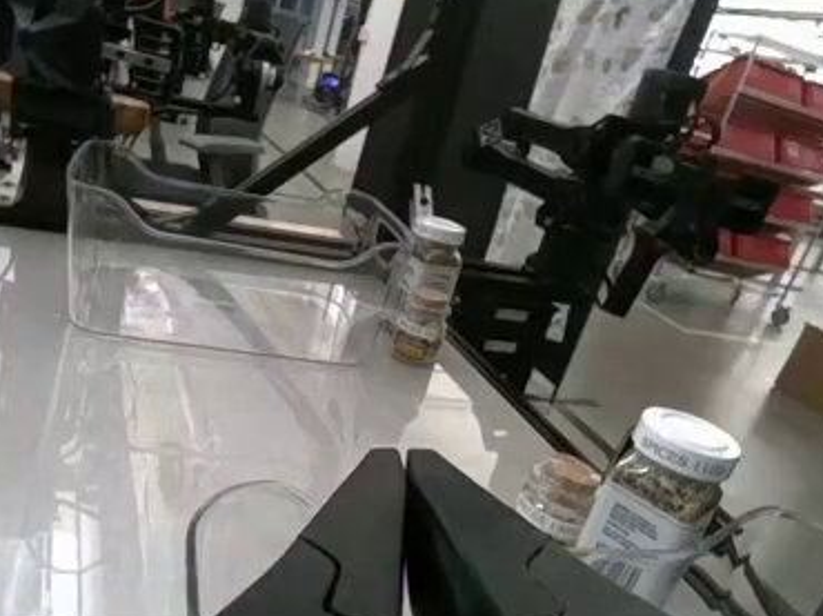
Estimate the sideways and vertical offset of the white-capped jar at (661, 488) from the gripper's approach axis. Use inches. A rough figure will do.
5 inches to the right, 4 inches down
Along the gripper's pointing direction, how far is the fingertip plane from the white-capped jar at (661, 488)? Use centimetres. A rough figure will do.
18 centimetres
